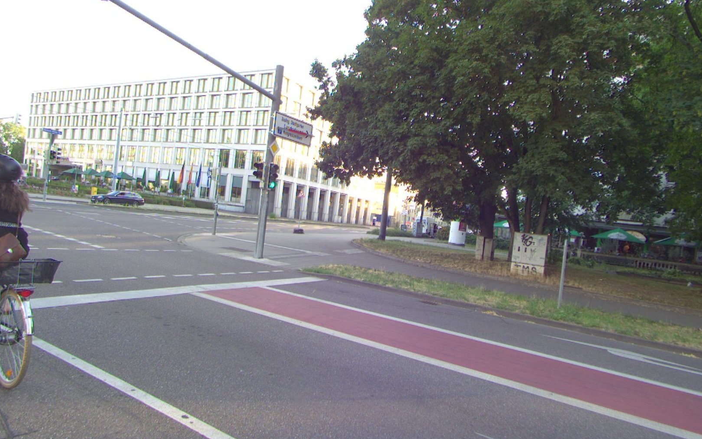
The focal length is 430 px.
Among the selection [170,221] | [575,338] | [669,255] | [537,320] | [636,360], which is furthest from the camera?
[669,255]

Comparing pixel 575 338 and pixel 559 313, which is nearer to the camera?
pixel 575 338

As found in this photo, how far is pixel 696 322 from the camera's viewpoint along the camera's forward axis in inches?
452

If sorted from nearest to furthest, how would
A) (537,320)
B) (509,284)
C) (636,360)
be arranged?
(636,360) < (537,320) < (509,284)

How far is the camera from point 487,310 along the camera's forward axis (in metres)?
9.92

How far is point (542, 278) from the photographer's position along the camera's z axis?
51.0 feet

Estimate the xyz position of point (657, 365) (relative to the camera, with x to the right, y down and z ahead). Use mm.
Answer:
(4818, 2216, 6881)

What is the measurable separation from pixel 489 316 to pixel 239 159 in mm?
66639

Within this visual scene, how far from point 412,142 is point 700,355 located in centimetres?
860

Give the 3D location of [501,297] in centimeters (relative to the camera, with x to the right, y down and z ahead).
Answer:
(411, 206, 1184)

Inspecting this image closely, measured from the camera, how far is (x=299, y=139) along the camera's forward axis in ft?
49.6

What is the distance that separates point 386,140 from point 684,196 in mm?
11242

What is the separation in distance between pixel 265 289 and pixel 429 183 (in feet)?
25.4

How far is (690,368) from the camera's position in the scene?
709 cm

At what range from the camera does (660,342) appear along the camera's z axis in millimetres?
8476

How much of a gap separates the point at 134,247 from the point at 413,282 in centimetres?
878

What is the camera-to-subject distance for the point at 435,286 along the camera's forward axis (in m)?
12.5

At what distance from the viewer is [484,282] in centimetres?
1458

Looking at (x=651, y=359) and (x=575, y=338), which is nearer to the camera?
(x=651, y=359)

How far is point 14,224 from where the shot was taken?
321 centimetres

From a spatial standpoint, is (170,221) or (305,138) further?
(170,221)

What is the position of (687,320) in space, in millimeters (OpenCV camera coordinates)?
(8796, 2553, 11519)

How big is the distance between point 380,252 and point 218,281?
1125 cm
